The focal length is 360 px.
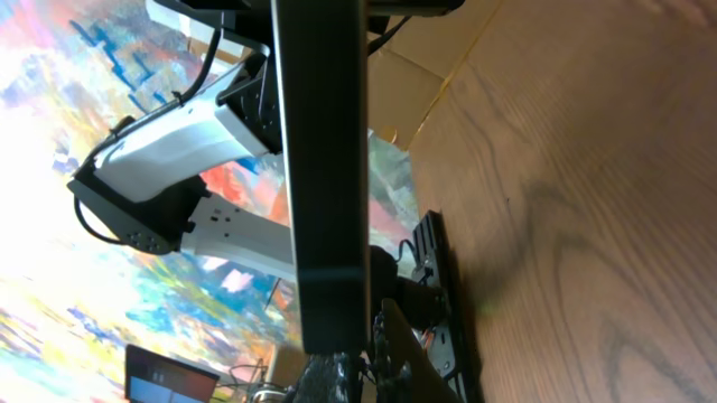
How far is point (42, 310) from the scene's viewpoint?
156.2cm

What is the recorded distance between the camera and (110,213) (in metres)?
0.347

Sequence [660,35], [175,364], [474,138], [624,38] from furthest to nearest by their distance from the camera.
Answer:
[175,364]
[474,138]
[624,38]
[660,35]

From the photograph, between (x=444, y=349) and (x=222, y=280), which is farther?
(x=222, y=280)

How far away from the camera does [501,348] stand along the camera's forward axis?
39.6 centimetres

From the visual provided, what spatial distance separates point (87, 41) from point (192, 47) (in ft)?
0.844

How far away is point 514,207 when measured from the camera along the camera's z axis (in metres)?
0.470

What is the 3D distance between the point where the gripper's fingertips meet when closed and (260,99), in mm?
169

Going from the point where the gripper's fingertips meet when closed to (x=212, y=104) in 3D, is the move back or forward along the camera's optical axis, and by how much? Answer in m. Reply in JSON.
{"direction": "forward", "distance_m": 0.154}

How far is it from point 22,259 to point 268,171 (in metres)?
1.104

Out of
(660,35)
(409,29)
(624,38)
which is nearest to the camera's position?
(660,35)

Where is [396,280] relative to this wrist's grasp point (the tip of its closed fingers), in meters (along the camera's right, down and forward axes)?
(0.053, 0.069, 0.373)

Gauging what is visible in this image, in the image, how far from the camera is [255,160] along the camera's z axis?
3.416 ft

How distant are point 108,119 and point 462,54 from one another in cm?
94.1

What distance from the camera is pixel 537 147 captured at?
0.474 metres

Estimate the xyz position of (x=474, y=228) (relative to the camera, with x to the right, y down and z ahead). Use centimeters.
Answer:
(17.7, 4.4, 53.8)

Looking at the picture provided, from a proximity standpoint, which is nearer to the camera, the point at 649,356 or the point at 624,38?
the point at 649,356

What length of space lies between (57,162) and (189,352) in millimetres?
1028

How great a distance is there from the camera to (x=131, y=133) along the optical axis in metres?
0.303

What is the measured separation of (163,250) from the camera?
0.378 m

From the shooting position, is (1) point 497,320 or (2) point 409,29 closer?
(1) point 497,320

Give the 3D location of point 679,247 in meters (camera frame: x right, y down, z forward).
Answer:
(0.244, 0.037, 0.271)

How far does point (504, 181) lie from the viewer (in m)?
0.511

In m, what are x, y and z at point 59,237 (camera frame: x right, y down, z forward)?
(-1.056, 0.137, 1.287)

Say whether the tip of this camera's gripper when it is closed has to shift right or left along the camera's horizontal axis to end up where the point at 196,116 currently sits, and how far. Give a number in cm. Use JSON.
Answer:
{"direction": "left", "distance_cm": 11.2}

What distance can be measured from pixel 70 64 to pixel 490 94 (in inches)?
39.52

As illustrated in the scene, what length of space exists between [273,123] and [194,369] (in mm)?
1462
